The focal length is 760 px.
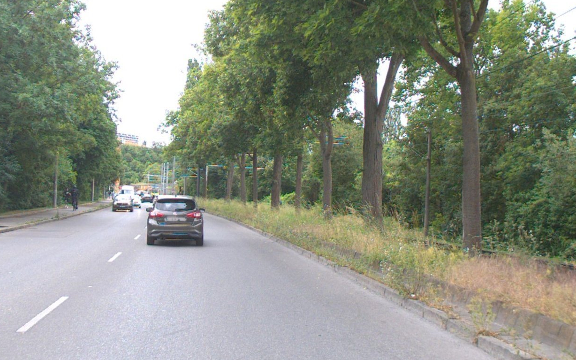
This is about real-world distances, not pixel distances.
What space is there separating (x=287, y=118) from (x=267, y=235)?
815 centimetres

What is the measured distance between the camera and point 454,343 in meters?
8.19

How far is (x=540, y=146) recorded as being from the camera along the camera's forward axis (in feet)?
143

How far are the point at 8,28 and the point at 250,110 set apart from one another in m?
14.9

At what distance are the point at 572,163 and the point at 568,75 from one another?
8.38 meters

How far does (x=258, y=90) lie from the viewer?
78.4ft

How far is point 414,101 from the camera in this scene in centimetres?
5818

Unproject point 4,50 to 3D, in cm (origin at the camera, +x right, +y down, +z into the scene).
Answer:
(-1332, -580, 3505)

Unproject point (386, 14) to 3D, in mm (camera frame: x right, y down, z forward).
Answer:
(1819, -2929, 14299)

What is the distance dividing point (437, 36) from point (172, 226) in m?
9.15

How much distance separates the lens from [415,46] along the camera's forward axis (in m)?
19.8

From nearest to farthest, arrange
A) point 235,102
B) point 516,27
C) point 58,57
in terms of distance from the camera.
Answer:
point 235,102 < point 58,57 < point 516,27

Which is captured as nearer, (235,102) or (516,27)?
(235,102)

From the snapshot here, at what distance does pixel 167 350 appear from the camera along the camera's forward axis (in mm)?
7369

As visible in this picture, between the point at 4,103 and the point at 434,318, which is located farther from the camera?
the point at 4,103

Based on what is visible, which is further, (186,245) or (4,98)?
(4,98)

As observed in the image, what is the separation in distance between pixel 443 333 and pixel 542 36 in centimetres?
4452

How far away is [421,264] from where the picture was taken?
11343mm

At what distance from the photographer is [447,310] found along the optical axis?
9700 millimetres

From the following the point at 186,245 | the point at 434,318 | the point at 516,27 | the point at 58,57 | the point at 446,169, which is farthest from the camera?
the point at 446,169

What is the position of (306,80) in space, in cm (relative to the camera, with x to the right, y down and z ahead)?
(58, -293, 2357)

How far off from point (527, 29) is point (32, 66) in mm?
29362

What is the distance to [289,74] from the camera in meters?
22.2
